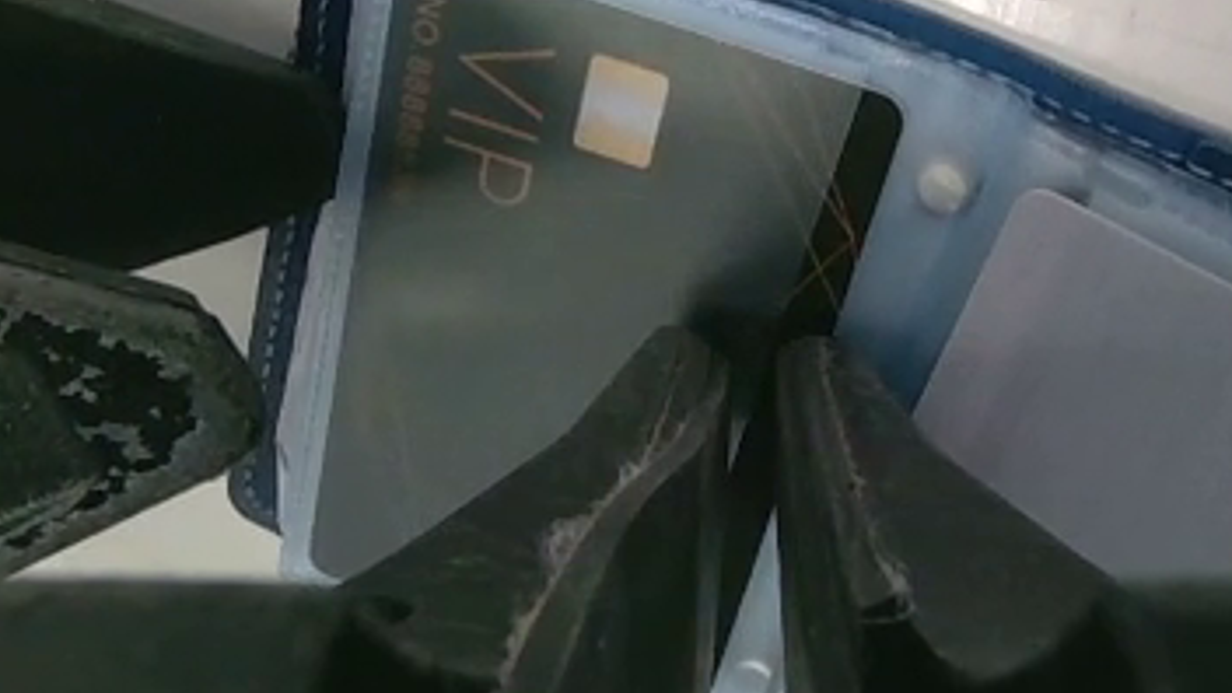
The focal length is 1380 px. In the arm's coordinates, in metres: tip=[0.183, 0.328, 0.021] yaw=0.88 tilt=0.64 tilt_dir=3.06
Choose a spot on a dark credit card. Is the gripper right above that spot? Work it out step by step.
Dark credit card: pixel (537, 271)
Where the gripper would land: (748, 361)
Gap right in the image ≈ -0.025 m
Gap up in the image ≈ 0.007 m
Image right, in the arm's axes = (cos(yaw), sin(yaw)) = (cos(0.88), sin(0.88)) = (0.637, 0.771)
Image up, in the arm's axes = (-sin(yaw), cos(yaw)) = (-0.771, 0.637)
Move = gap right × image right + gap up × image up = -0.025 × (0.637, 0.771) + 0.007 × (-0.771, 0.637) = (-0.021, -0.015) m
Goal = tip + move = (0.183, 0.328) + (-0.021, -0.015) = (0.162, 0.313) m
Length of the move = √((-0.021)² + (-0.015)²) = 0.026 m
Lined up (within 0.02 m)? 0.026 ≥ 0.02, so no
